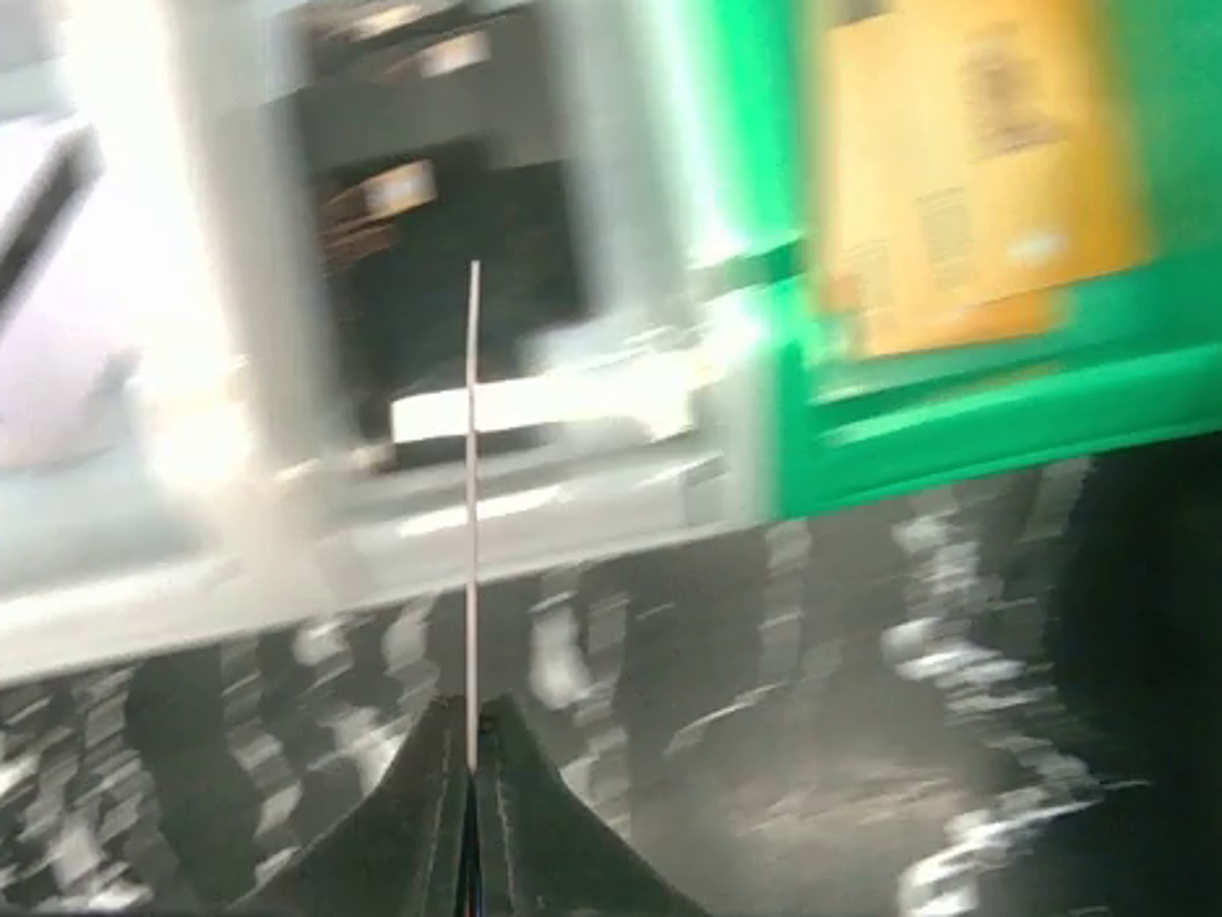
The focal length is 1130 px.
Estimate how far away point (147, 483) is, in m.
0.325
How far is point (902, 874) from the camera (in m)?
0.319
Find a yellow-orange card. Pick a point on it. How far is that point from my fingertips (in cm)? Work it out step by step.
Where the fingertips would meet: pixel (426, 708), depth ≈ 14.9 cm
Yellow-orange card: pixel (1001, 9), depth ≈ 28.6 cm
Ahead = object depth - fingertip depth = 28.6 - 14.9 = 13.7 cm
Right of the fingertips ≈ 13.9 cm
Down from the fingertips ≈ -16.2 cm
Total distance = sqrt(ahead^2 + right^2 + down^2) = sqrt(13.7^2 + 13.9^2 + (-16.2)^2) = 25.4 cm
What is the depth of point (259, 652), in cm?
33.2
